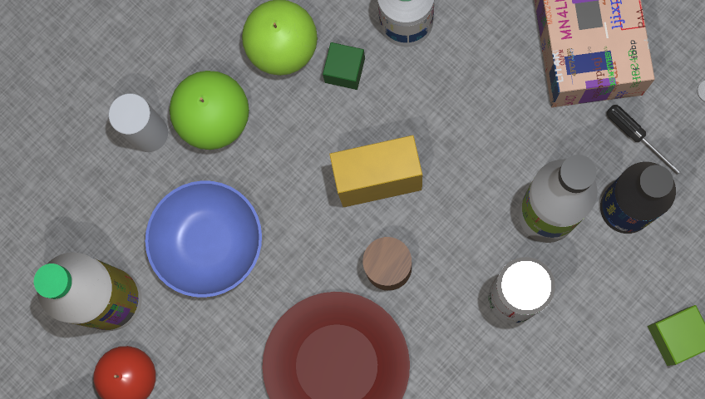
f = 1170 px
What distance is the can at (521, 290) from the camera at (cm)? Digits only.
106.7

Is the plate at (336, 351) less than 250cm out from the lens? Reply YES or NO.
YES

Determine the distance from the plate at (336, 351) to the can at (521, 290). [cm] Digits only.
22.6

